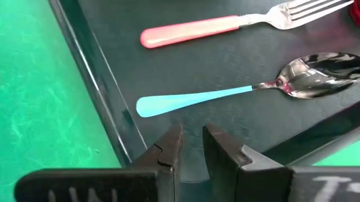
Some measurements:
the fork @ (225,25) distance from lens (centimetres) = 17.6
the spot at pixel (114,142) / the fork @ (225,25) distance (centimetres) = 15.0
distance from the spot at pixel (108,126) to the spot at pixel (12,110) (centimetres) = 11.7
depth excess of the spot at pixel (12,110) over the spot at pixel (108,126) (centimetres) = 2.9
estimated depth of the spot at pixel (271,140) (centimetres) = 17.1
the spot at pixel (77,42) distance from lens (centimetres) = 17.8
the spot at pixel (205,162) distance to camera (centimetres) = 17.0
